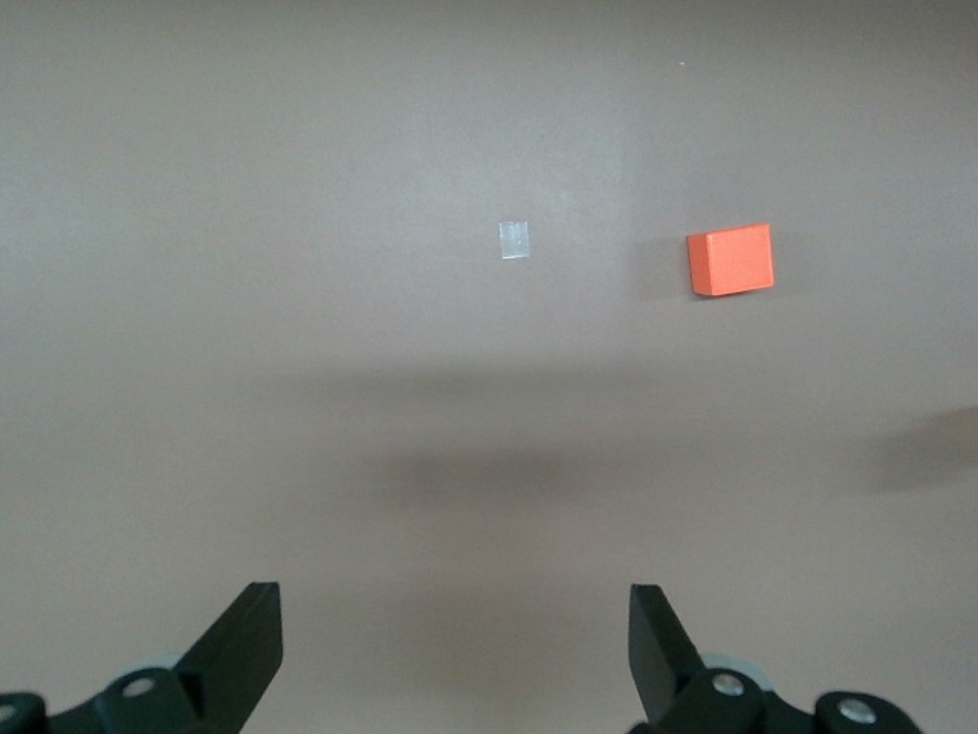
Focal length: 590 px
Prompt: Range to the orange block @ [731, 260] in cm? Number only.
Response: 46

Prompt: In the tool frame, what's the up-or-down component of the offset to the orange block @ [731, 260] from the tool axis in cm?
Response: 12 up

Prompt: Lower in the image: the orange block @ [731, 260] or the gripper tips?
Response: the gripper tips

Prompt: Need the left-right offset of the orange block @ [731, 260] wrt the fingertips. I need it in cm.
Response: 20 right

